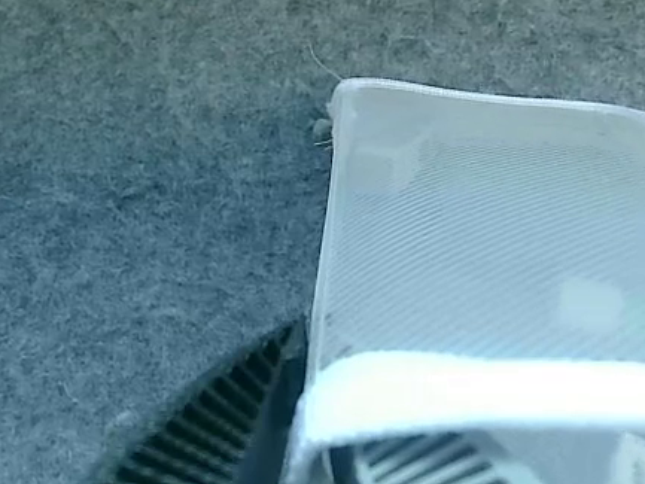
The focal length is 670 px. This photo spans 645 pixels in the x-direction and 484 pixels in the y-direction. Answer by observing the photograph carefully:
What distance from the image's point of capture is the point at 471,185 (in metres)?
0.250

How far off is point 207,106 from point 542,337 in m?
0.164

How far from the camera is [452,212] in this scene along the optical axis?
0.244 meters

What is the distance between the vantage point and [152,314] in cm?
26.6

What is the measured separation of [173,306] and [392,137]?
0.355 feet

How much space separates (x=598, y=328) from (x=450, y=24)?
0.145 metres

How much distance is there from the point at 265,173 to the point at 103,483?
199 millimetres

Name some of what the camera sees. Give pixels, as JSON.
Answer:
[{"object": "translucent white mesh pouch", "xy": [520, 239]}]

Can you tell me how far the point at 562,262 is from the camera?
239 millimetres

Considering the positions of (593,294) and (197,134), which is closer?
(593,294)

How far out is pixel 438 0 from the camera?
0.296m

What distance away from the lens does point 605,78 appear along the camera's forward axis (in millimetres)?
286

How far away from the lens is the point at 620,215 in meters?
0.252

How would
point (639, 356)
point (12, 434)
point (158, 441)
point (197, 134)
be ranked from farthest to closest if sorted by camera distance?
point (197, 134) → point (12, 434) → point (639, 356) → point (158, 441)

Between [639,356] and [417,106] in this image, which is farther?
[417,106]

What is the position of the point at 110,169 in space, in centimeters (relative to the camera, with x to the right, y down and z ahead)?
(-8.8, -3.0, 28.1)

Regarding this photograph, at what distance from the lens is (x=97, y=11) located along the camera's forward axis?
11.75 inches

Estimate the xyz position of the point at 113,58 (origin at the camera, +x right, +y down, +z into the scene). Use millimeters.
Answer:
(-90, -79, 293)
